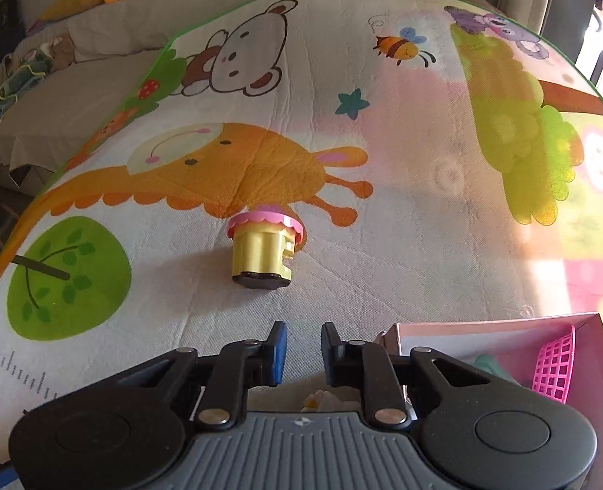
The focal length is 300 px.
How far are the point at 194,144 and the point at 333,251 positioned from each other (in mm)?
231

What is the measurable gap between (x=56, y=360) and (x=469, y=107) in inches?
19.00

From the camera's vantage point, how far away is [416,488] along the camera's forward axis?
0.033 metres

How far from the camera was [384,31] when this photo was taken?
32.2cm

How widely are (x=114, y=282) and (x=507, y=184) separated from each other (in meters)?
0.405

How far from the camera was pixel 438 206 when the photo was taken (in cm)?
29.4

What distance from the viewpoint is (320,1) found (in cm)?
37.9

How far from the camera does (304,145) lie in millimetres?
361

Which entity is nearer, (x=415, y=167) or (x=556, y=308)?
(x=556, y=308)

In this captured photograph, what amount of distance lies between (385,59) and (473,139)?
0.151 metres

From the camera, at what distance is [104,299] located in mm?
204

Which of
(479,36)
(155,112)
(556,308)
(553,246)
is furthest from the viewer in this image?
(155,112)

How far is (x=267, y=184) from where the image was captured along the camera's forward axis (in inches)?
11.77

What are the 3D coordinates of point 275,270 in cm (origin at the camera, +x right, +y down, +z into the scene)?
(-1.7, 1.6, 19.5)

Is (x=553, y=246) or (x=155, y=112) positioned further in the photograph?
(x=155, y=112)

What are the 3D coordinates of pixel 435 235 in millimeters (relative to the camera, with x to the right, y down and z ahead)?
(130, -10, 271)

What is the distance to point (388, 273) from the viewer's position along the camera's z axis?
24.0 cm
